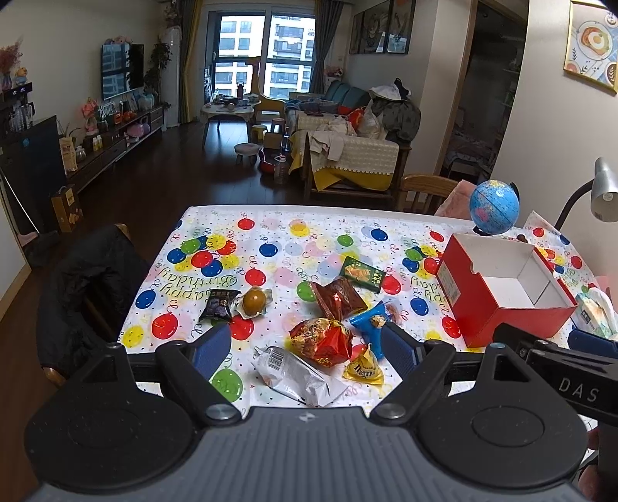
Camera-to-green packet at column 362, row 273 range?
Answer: about 0.547m
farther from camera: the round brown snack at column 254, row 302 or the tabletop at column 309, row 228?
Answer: the tabletop
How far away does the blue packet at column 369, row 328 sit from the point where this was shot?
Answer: about 0.437m
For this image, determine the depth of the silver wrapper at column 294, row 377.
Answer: about 0.368m
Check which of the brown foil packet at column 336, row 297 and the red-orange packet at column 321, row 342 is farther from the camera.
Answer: the brown foil packet
